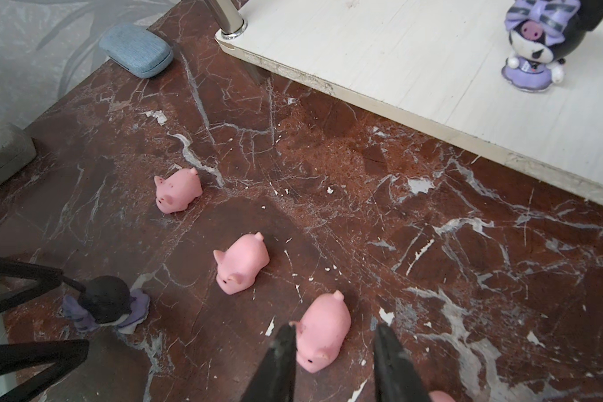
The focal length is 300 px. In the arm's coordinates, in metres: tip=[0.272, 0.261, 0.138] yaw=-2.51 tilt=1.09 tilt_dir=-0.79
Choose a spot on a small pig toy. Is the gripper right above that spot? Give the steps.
Small pig toy: pixel (325, 323)
Where the gripper would land: (379, 363)
Gap right in the image ≈ -0.030 m
Gap up in the image ≈ 0.020 m
Image right, in the arm's axes = (cos(yaw), sin(yaw)) = (cos(-2.51), sin(-2.51)) = (-0.807, -0.590)
Image up, in the arm's axes = (-sin(yaw), cos(yaw)) = (0.590, -0.807)
Move = gap right × image right + gap up × image up = -0.030 × (-0.807, -0.590) + 0.020 × (0.590, -0.807) = (0.036, 0.002) m
New position = tip + move = (0.272, 0.261) + (0.036, 0.002) = (0.308, 0.263) m
Distance to move = √(0.036² + 0.002²) = 0.036 m
Lined up (within 0.02 m)? 0.036 ≥ 0.02, so no
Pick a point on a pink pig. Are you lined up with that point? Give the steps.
Pink pig: pixel (178, 190)
Where the gripper would land: (379, 363)
Gap right in the image ≈ -0.177 m
Gap up in the image ≈ 0.136 m
Image right, in the arm's axes = (cos(yaw), sin(yaw)) = (cos(-2.51), sin(-2.51)) = (-0.807, -0.590)
Image up, in the arm's axes = (-sin(yaw), cos(yaw)) = (0.590, -0.807)
Move = gap right × image right + gap up × image up = -0.177 × (-0.807, -0.590) + 0.136 × (0.590, -0.807) = (0.223, -0.005) m
New position = tip + move = (0.272, 0.261) + (0.223, -0.005) = (0.495, 0.256) m
Distance to move = √(0.223² + (-0.005)²) = 0.223 m
Lined up (within 0.02 m)? 0.223 ≥ 0.02, so no
